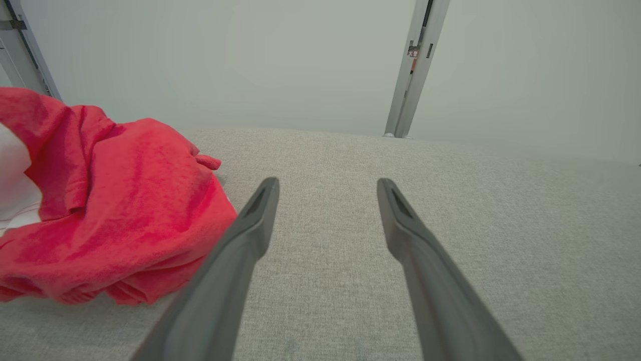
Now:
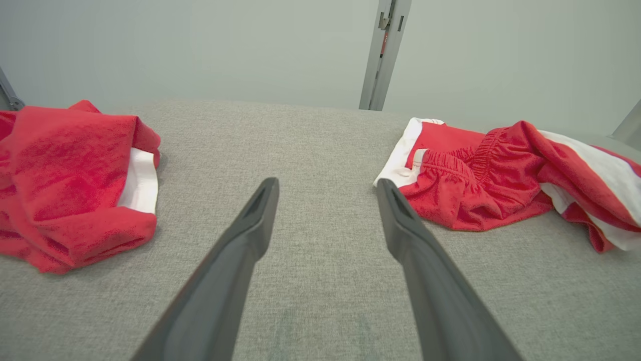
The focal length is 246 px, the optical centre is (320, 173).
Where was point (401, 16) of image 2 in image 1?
[431, 43]
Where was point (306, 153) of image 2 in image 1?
[343, 189]
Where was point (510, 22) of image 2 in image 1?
[541, 49]
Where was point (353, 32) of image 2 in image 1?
[382, 60]
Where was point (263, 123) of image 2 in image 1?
[301, 155]
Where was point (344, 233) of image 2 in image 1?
[385, 275]
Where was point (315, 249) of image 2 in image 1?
[358, 291]
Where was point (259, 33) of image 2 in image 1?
[292, 60]
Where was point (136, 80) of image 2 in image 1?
[176, 102]
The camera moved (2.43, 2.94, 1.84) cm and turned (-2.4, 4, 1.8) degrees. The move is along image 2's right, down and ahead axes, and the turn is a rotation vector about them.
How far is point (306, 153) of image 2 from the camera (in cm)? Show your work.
Same point in image 1: (343, 189)
Lens distortion: small
Without the rotation = (343, 189) rotated by (2.4, -4, -1.8) degrees = (326, 178)
Parallax in y = 178 - 153 = 25 px
Pixels from centre = 178 - 173 = 5 px
Depth = (focal length · move down - pixels from centre · move ahead) / parallax = (246 · 2.94 - 5 · 1.84) / 25 = (723.24 - 9.2) / 25 = 714.04 / 25 = 28.6 cm
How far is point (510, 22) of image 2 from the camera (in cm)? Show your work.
Same point in image 1: (541, 49)
Lens distortion: too large to triangulate
Depth by eye ≈ 61.2 cm
